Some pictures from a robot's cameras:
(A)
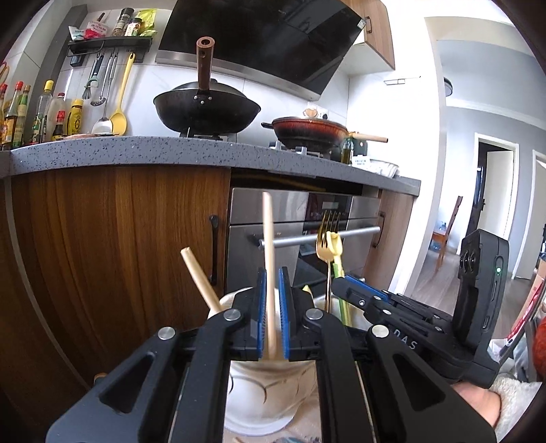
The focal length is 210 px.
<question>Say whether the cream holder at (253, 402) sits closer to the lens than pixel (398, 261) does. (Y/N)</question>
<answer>Y</answer>
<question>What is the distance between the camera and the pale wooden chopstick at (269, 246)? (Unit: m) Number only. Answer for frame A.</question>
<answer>0.141</answer>
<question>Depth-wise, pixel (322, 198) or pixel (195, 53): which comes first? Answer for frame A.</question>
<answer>pixel (322, 198)</answer>
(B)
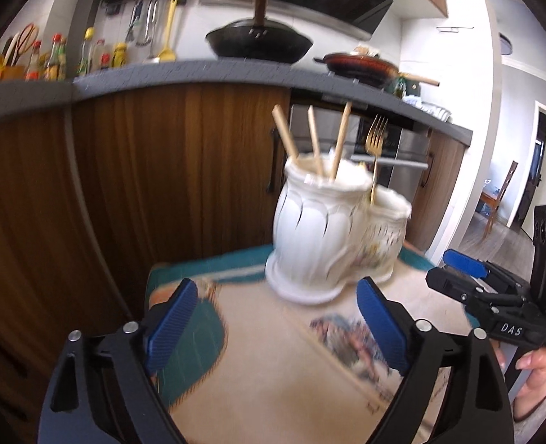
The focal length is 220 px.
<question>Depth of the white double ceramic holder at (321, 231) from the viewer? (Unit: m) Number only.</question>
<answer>0.186</answer>
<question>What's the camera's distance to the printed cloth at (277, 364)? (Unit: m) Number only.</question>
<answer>0.181</answer>
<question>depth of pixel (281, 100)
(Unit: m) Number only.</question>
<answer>0.418</answer>
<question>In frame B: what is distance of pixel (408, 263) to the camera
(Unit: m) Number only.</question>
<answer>0.323</answer>
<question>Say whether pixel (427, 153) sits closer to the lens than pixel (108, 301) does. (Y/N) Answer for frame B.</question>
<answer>N</answer>
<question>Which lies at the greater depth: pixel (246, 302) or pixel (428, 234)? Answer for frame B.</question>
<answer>pixel (428, 234)</answer>
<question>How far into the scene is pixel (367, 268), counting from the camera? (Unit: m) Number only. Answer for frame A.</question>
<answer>0.827</answer>
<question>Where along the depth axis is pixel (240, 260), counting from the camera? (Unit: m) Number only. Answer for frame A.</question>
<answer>0.457</answer>
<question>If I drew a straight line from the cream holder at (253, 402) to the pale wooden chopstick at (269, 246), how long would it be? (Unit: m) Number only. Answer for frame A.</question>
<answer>0.115</answer>
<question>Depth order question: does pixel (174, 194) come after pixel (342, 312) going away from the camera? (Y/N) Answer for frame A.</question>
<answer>Y</answer>
